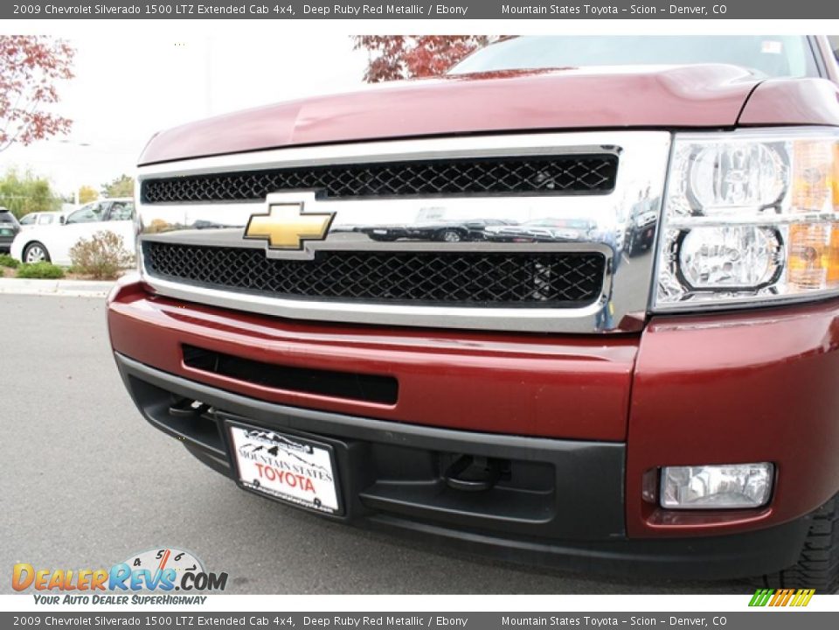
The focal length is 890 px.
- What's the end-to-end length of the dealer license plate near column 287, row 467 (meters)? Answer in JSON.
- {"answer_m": 0.28}
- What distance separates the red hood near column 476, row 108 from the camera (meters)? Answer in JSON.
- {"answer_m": 1.83}
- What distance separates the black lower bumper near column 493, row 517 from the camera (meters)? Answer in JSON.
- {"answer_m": 1.82}
